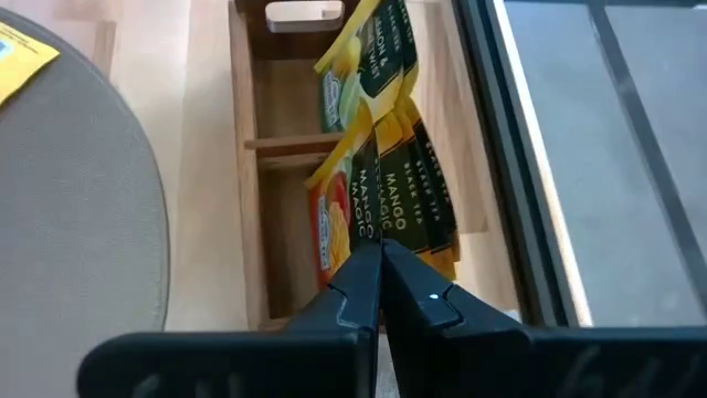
Operator: whats closer to the camera the point at 123,158 or the yellow-and-dark-green tea packet at 403,189
Answer in a sentence.
Robot: Comparing the point at 123,158 and the yellow-and-dark-green tea packet at 403,189, the smaller distance from the camera belongs to the yellow-and-dark-green tea packet at 403,189.
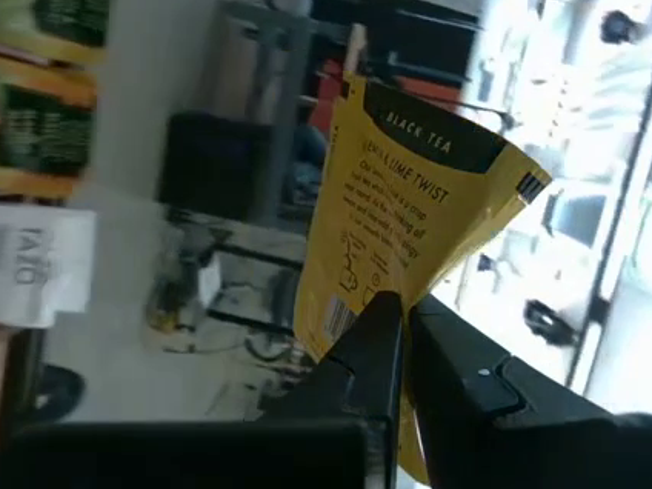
Operator: whats closer to the camera the point at 88,28 or the yellow tea packet at 406,208
Answer in a sentence.
Robot: Comparing the point at 88,28 and the yellow tea packet at 406,208, the smaller distance from the camera belongs to the yellow tea packet at 406,208.
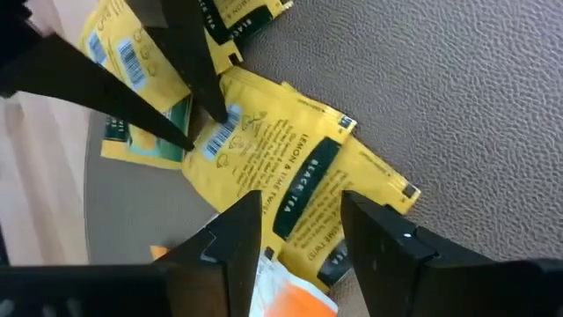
Operator: whats closer to the camera the point at 145,65 or the point at 71,77
Answer in a sentence.
Robot: Comparing the point at 145,65 and the point at 71,77, the smaller distance from the camera belongs to the point at 71,77.
